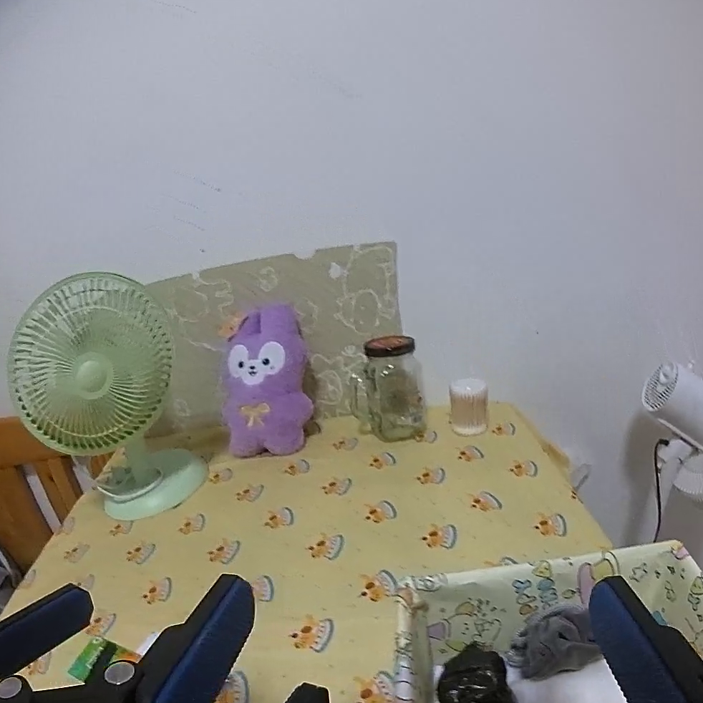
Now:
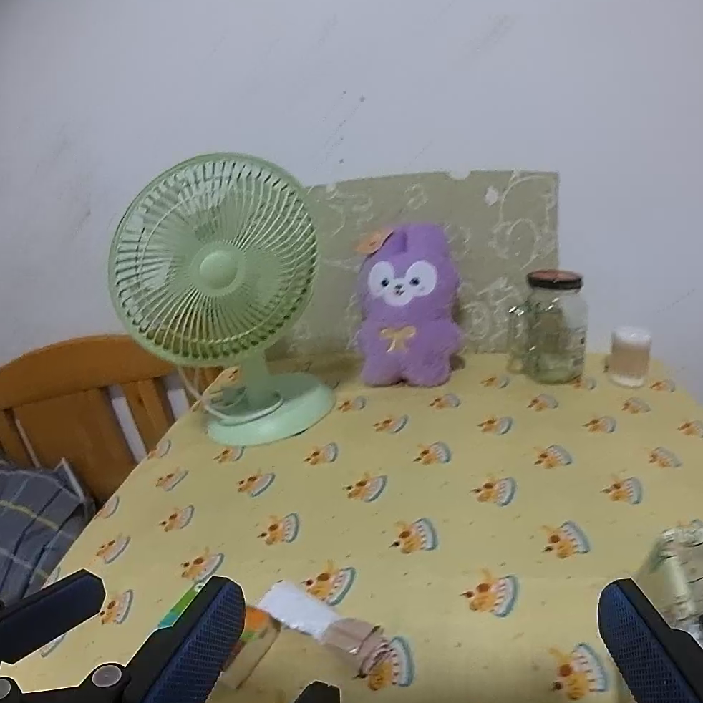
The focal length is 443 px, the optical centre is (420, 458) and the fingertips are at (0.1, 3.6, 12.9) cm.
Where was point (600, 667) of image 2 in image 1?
[395, 690]
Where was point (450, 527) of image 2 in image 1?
[286, 581]
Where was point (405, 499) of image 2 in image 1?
[253, 559]
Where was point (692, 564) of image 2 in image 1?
[438, 605]
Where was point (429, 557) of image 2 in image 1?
[267, 607]
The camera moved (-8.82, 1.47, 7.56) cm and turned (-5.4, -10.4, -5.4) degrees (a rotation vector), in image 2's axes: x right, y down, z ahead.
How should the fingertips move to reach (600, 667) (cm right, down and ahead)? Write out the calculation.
In image 1: (395, 690)
Lens distortion: too large to triangulate
Depth by eye: about 23.3 cm
Right of the camera: about 11.1 cm
Down from the camera: about 12.8 cm
Offset = (right, down, depth) - fingertips = (11.1, 12.8, 23.3) - (0.1, 3.6, 12.9) = (11.0, 9.2, 10.4) cm
Between the fingers? no
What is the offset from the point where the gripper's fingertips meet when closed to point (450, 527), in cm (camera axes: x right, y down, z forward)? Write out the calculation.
In image 1: (286, 581)
Lens distortion: too large to triangulate
Depth by eye: about 35.4 cm
Right of the camera = (x - centre x) * depth / focal length = (450 - 420) * 35.4 / 443 = 2.4 cm
Down from the camera = (y - centre y) * depth / focal length = (527 - 458) * 35.4 / 443 = 5.5 cm
Offset = (right, down, depth) - fingertips = (2.4, 5.5, 35.4) - (0.1, 3.6, 12.9) = (2.3, 1.9, 22.5) cm
Between the fingers? no
